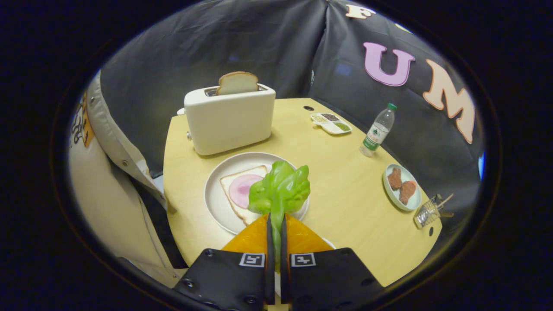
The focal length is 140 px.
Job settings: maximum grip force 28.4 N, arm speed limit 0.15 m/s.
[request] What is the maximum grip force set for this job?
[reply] The maximum grip force is set to 28.4 N.
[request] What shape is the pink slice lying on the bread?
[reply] The pink slice is round.
[request] What's the distance to the yellow table at pixel 345,194 from the camera position, in centimetres? Return JSON.
[reply] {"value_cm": 30.9}
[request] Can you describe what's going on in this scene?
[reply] A gripper is holding a green leafy piece, probably lettuce, above a plate with bread and a round pink slice on it. The light wooden table also holds a toaster with bread in it, a bottle, a divided dish and a small plate of food. Dark fabric hangs behind the table, with large colorful letters on it.
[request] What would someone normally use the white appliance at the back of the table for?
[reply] It is a toaster, normally used for browning slices of bread.
